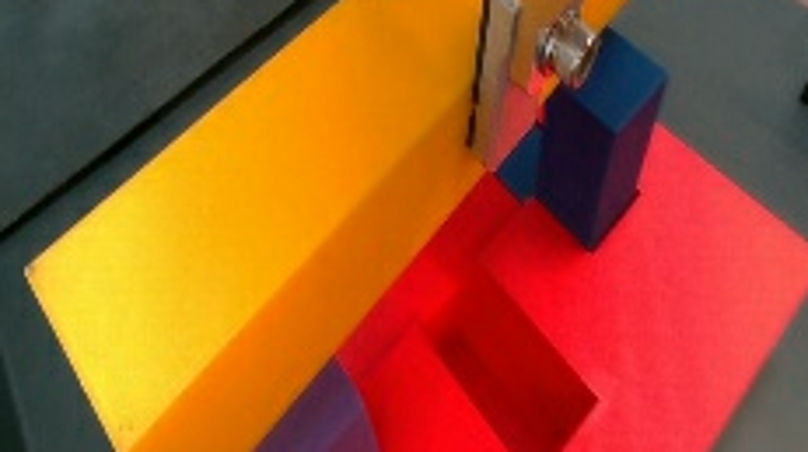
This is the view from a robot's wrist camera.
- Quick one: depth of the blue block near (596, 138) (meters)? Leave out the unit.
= 0.188
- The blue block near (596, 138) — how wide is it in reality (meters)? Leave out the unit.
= 0.039
